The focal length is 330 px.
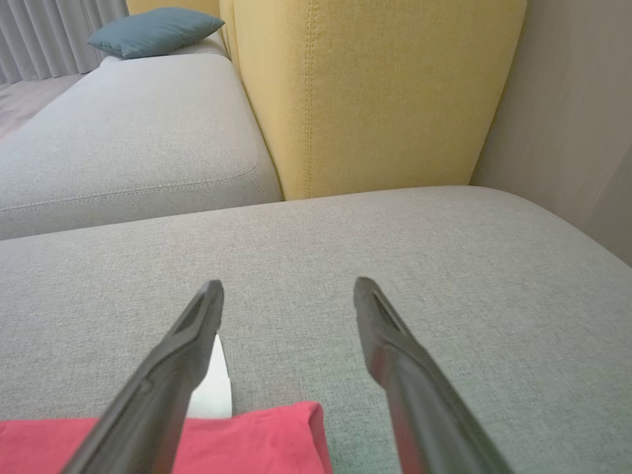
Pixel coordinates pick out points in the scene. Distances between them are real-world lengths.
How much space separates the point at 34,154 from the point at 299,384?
2.050ft

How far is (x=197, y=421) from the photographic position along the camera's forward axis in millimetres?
161

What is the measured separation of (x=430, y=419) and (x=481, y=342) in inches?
7.42

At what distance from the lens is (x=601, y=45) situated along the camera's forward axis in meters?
0.385

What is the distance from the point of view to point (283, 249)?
0.297 metres

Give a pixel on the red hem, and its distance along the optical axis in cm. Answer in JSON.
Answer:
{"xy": [229, 444], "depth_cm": 15.5}

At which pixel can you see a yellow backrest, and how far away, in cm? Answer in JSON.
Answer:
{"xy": [375, 92], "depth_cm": 43.3}

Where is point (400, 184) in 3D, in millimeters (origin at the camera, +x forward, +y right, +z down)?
(524, 129, -81)

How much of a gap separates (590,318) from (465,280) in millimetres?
90

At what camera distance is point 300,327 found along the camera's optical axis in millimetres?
224

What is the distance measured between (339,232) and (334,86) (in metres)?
0.205

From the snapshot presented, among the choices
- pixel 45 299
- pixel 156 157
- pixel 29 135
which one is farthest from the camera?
pixel 29 135

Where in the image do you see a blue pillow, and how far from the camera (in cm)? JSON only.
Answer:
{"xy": [154, 29], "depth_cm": 133.0}

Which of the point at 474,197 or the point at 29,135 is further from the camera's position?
the point at 29,135

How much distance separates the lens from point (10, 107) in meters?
2.103

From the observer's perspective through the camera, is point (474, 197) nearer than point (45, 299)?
No

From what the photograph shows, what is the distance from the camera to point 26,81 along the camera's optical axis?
109.80 inches

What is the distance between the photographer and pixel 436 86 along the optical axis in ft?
1.465

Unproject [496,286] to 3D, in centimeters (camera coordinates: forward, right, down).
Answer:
(27.3, 14.5, 4.0)

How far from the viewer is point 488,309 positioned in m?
0.251
